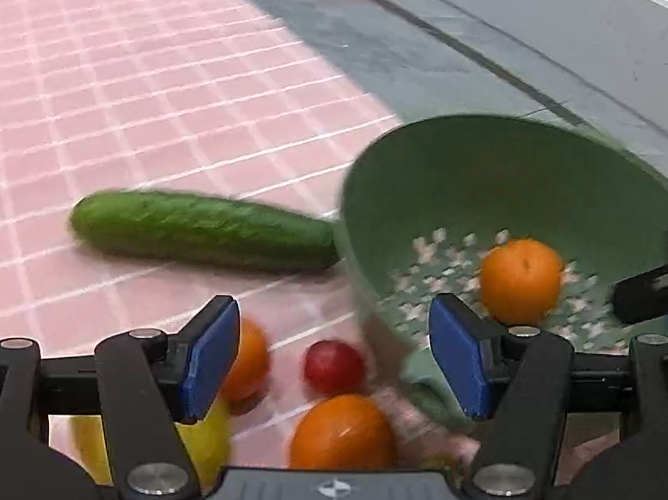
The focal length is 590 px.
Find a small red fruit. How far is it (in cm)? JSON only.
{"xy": [334, 366], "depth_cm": 25.8}
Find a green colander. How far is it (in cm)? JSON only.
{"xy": [458, 169], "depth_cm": 34.8}
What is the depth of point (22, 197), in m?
0.358
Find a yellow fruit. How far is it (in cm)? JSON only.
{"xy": [211, 437], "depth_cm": 19.6}
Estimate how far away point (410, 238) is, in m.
0.345
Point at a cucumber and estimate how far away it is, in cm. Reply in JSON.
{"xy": [205, 230], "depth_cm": 31.1}
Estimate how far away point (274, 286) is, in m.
0.324
